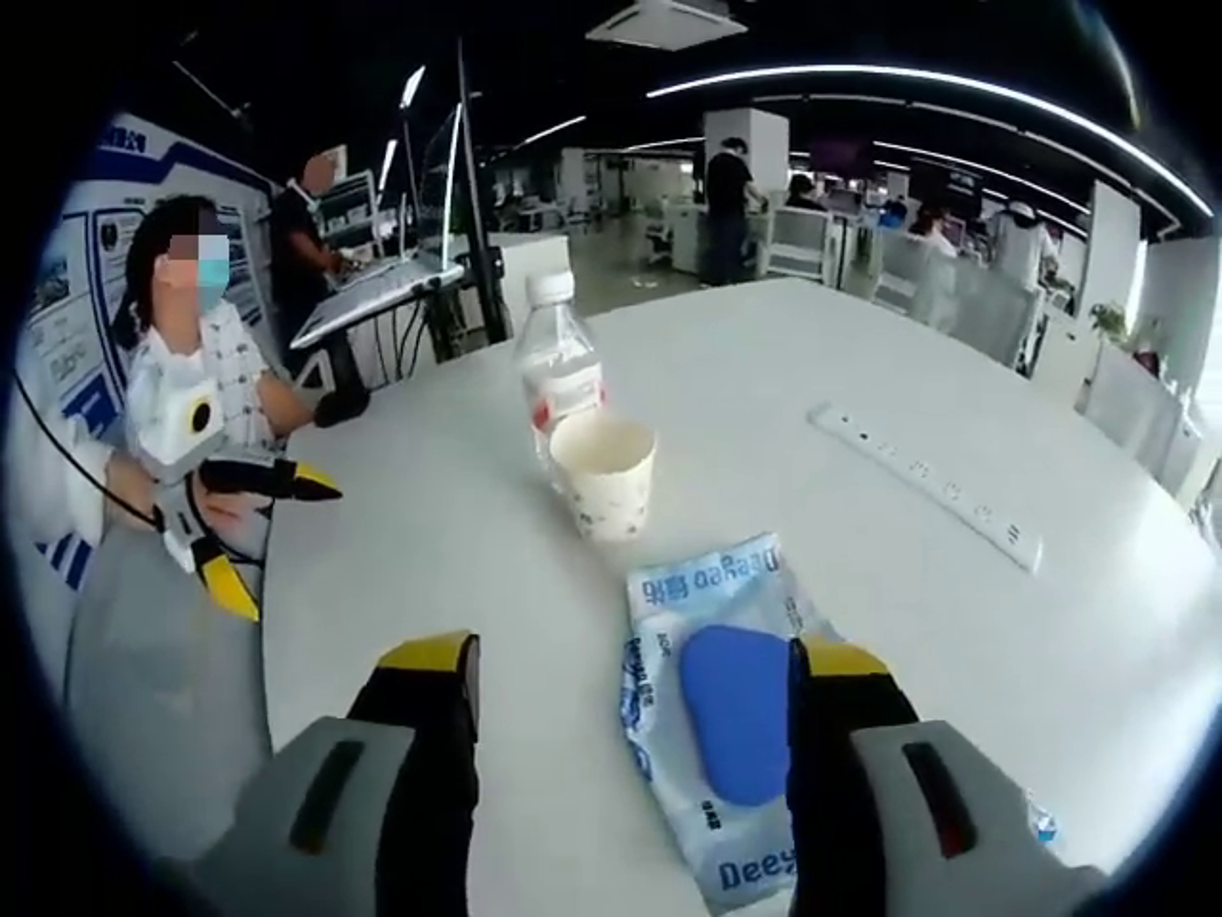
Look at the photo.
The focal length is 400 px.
Input: What is the position of the white power strip expressed in the camera frame? Axes: x right, y down, z forward. Answer in inches.
Output: (8.7, -2.0, 15.9)
Input: What is the position of the cup expressed in the camera frame? Axes: x right, y down, z forward. Answer in inches.
Output: (-0.7, -0.4, 11.0)
Input: Can you work out the 3D position of the blue-and-white wipes packet relative to the camera? Please use x right, y down, z forward and give the numbers in inches.
Output: (1.2, 3.5, 9.2)
